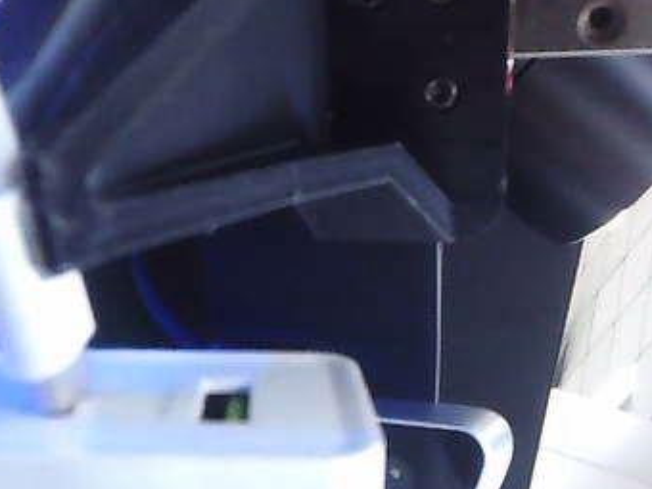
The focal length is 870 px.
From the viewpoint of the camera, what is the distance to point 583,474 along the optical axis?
7.986 feet

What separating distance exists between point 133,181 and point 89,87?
1.1 centimetres

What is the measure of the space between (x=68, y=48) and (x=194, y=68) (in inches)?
0.56

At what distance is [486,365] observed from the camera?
46.3cm

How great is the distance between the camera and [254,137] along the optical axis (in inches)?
4.40

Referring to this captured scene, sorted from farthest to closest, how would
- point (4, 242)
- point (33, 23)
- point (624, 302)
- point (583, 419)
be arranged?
1. point (624, 302)
2. point (583, 419)
3. point (33, 23)
4. point (4, 242)

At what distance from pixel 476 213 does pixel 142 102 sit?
70mm

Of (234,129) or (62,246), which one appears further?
(234,129)

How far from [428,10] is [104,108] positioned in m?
0.066

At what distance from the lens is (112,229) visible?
0.086 m

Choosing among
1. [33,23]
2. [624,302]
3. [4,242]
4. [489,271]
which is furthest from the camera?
[624,302]

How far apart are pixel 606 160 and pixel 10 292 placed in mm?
169

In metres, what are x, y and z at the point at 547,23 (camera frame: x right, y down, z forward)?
(0.035, -0.035, 0.144)

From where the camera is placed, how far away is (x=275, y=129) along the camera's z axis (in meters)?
0.117

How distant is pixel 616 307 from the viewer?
313.6 centimetres

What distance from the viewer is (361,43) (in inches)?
5.41

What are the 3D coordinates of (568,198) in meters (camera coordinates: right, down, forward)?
(0.059, -0.011, 0.221)

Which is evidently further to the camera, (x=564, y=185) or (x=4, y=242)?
(x=564, y=185)

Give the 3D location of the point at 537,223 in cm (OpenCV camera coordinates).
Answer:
(5.5, -0.5, 23.4)

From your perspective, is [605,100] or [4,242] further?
[605,100]

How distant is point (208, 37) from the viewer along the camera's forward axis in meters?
0.093

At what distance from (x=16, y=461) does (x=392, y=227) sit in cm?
7.5

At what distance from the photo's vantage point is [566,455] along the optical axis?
96.74 inches
